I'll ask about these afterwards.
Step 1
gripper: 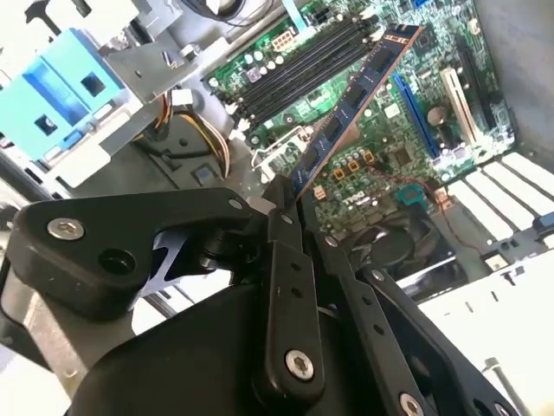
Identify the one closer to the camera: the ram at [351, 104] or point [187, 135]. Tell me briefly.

That would be the ram at [351, 104].

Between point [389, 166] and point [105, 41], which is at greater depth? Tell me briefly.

I think point [389, 166].

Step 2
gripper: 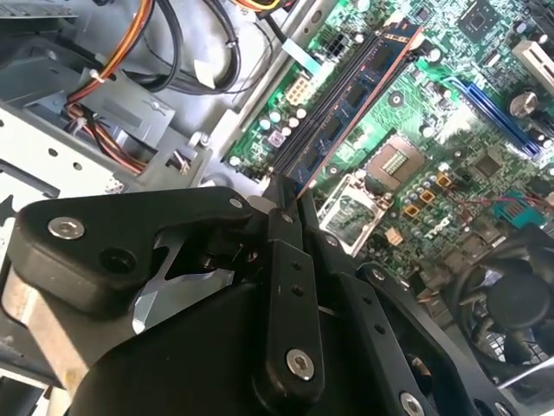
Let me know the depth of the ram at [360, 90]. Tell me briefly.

I'd estimate 5.6 inches.

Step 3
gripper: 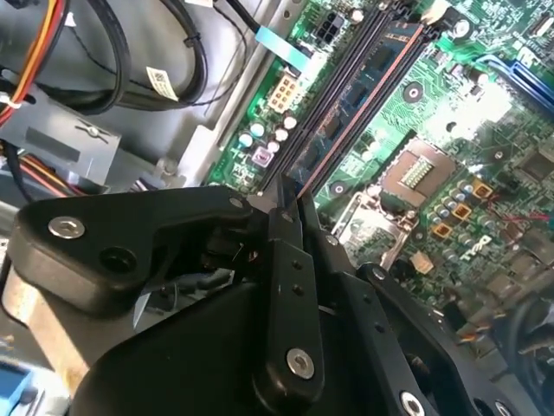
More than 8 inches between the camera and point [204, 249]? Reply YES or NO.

NO

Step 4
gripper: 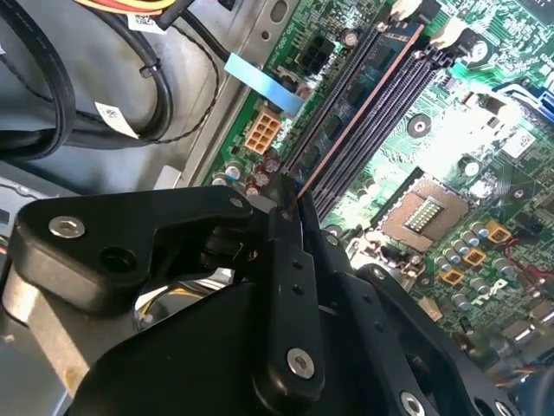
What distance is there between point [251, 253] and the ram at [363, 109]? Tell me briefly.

Estimated: 3.6 inches.

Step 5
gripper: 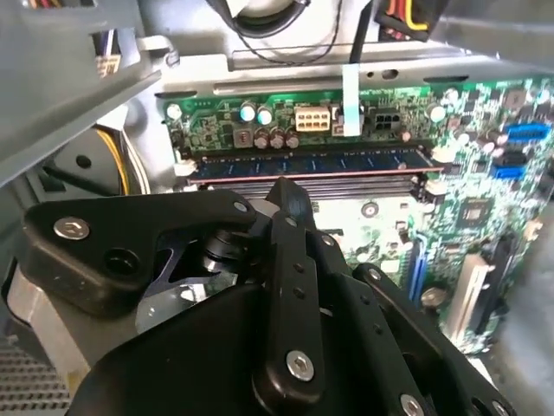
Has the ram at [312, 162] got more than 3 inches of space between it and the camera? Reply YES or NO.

YES

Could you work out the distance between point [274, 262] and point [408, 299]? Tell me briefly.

Just about 2.0 inches.

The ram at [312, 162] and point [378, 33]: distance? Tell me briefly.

I'd say 3.0 inches.

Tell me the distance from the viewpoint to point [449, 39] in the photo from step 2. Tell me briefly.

About 9.7 inches.

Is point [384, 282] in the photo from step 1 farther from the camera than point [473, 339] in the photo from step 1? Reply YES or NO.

NO

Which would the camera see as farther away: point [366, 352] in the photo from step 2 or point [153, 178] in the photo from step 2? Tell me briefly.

Point [153, 178] in the photo from step 2 is further away.

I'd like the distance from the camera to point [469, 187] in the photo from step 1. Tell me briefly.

Roughly 14.8 inches.

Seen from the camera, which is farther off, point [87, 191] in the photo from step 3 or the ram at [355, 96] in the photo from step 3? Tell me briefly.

The farther one is point [87, 191] in the photo from step 3.

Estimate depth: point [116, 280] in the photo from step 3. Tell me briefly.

Point [116, 280] in the photo from step 3 sits about 2.5 inches away.

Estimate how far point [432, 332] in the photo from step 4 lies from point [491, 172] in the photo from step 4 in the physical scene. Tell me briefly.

My estimate is 5.0 inches.

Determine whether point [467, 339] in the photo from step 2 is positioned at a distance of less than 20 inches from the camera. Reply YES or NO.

YES

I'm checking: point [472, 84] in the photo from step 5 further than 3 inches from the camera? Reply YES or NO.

YES

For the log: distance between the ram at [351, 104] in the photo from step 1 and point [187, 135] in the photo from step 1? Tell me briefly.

~10.8 inches

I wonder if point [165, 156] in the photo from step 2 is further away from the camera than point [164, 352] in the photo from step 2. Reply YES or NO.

YES

